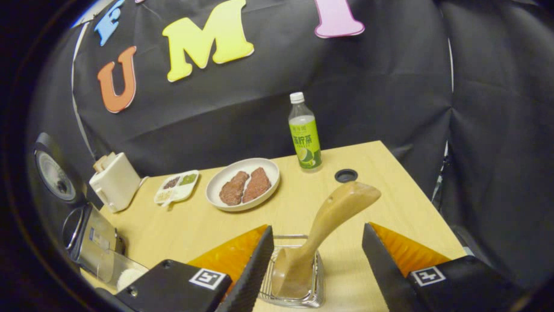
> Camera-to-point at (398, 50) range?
about 18.5 inches
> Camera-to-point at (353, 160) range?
about 18.3 inches
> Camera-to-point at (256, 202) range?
about 15.9 inches
